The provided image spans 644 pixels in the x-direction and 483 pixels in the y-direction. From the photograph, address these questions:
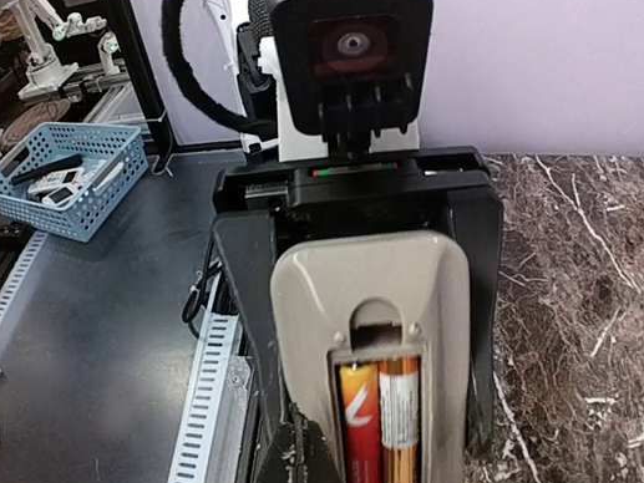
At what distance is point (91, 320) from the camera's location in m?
0.495

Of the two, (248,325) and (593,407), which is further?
(593,407)

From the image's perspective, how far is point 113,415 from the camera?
0.407 m

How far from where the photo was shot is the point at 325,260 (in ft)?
0.324

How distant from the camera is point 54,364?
1.476 feet

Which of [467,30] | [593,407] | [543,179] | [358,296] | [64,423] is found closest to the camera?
[358,296]

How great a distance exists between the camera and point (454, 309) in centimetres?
9.9

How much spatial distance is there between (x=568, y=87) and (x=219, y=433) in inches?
28.22

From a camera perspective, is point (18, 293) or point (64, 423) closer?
point (64, 423)

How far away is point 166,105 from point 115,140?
11.6cm

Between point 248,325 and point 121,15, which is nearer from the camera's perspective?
point 248,325

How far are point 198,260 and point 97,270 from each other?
6.22 inches

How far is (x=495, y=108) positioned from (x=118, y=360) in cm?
67.0

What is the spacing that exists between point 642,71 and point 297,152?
747 mm

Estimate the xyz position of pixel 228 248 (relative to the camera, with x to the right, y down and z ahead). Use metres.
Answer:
(-0.028, 0.002, 0.125)

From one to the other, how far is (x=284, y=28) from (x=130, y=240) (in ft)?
1.897

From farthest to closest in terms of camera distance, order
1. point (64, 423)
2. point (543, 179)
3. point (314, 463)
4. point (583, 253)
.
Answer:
point (543, 179) → point (583, 253) → point (64, 423) → point (314, 463)

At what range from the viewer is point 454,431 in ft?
0.342

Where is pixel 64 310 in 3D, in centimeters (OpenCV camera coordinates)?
(-35.2, 9.9, 50.8)

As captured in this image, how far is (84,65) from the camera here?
3.435ft

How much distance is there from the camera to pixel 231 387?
1.398 ft

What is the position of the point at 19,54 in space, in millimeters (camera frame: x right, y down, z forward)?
(-2287, -1411, 2445)

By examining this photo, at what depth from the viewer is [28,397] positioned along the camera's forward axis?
0.416 m
